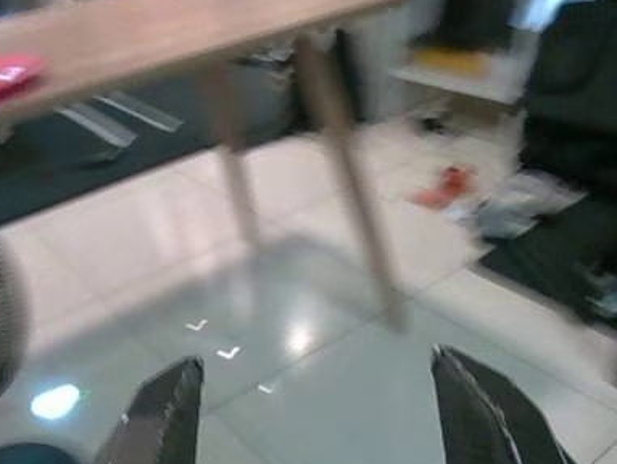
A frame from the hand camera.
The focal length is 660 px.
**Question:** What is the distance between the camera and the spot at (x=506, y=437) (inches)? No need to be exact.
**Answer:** 3in

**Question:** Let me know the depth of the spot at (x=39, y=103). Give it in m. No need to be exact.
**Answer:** 0.76m

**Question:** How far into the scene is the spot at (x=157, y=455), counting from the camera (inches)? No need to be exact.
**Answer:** 3in

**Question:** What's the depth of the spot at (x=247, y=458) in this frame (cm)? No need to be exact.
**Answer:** 110cm

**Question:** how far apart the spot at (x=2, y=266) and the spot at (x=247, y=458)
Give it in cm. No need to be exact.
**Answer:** 52cm

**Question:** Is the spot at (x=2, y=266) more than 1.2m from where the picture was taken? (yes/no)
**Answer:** no

